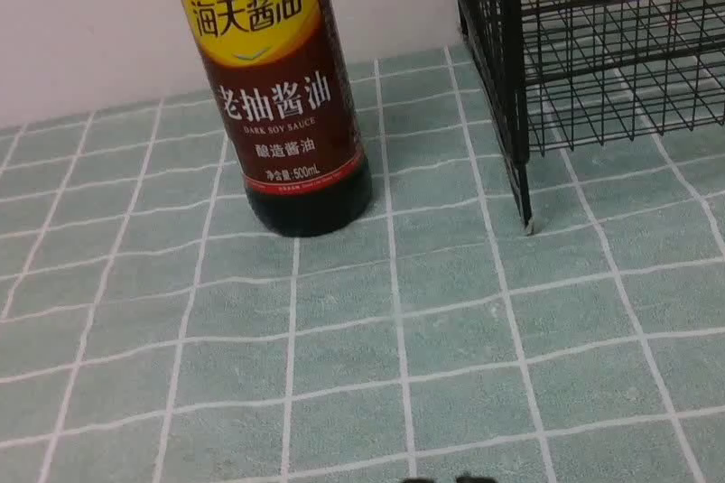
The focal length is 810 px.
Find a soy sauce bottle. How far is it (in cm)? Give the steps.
Pixel: (267, 39)
Endpoints: (225, 125), (349, 88)
Span in the image = sqrt((349 - 225)**2 + (125 - 88)**2) = 129 px
Physical span ~ 5.7 cm
Distance from the camera = focal length * physical span / span in the image = 810 * 5.7 / 129 = 35.8 cm
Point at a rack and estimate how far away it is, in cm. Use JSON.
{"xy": [604, 70], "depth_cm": 47.3}
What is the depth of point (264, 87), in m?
0.34
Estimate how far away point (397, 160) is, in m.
0.45
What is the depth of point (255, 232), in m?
0.41
